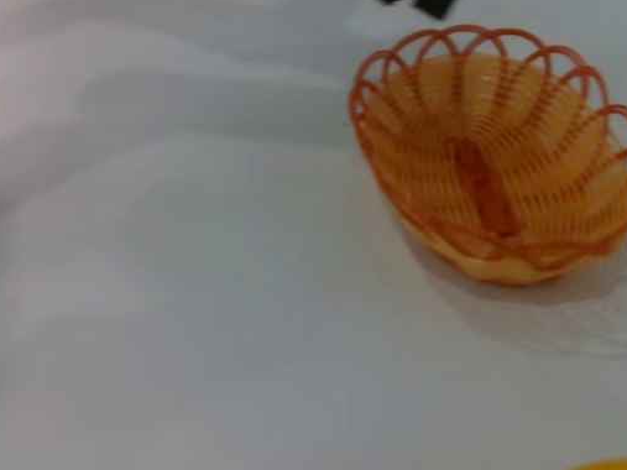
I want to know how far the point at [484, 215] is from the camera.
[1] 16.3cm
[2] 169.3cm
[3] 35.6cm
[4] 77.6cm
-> 3
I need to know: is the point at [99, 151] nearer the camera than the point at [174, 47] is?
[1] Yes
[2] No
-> 1
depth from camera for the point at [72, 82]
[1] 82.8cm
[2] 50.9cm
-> 2
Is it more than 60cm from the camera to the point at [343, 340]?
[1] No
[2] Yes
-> 1
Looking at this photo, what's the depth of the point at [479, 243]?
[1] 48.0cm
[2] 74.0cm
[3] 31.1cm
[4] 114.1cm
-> 3
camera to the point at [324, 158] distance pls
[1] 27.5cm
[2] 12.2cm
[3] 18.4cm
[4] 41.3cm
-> 4
